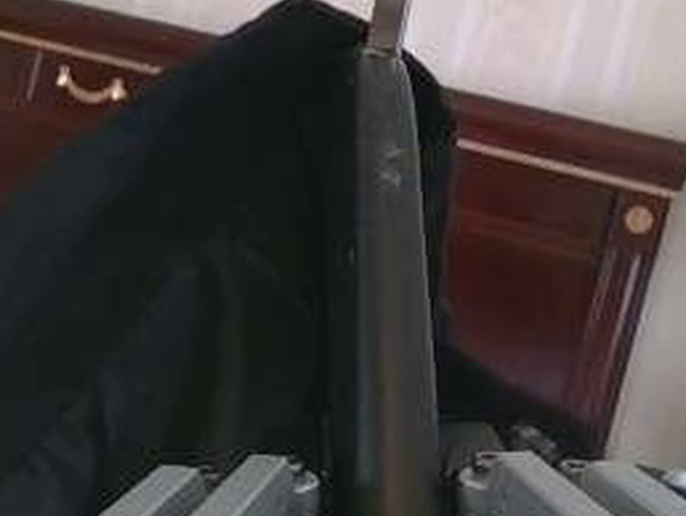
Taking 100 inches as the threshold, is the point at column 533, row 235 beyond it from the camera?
No.
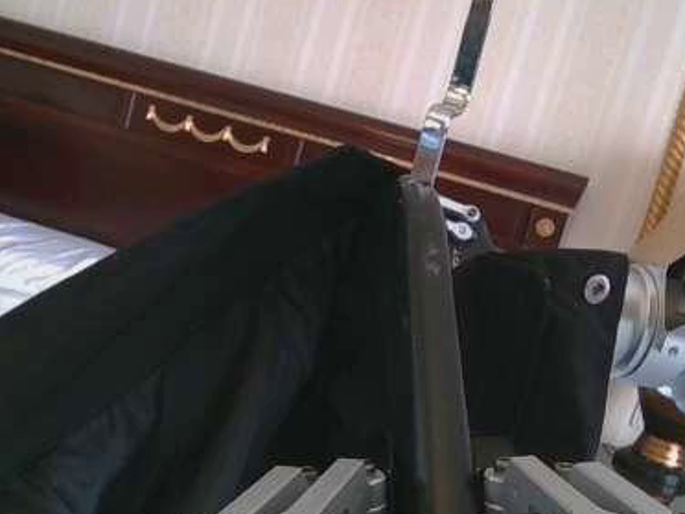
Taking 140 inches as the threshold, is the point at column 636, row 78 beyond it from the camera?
No.
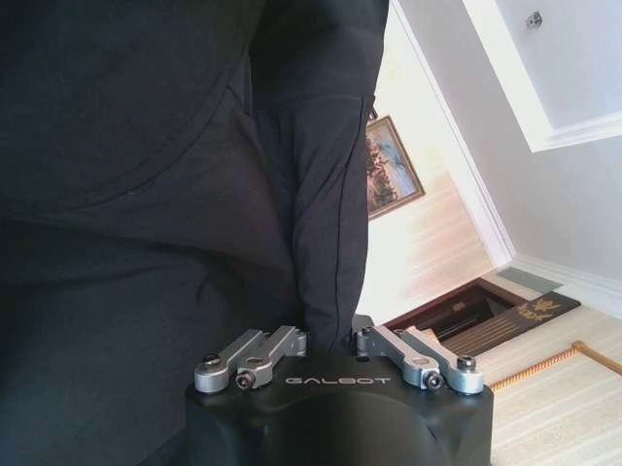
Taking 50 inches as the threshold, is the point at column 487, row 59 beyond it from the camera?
Yes.
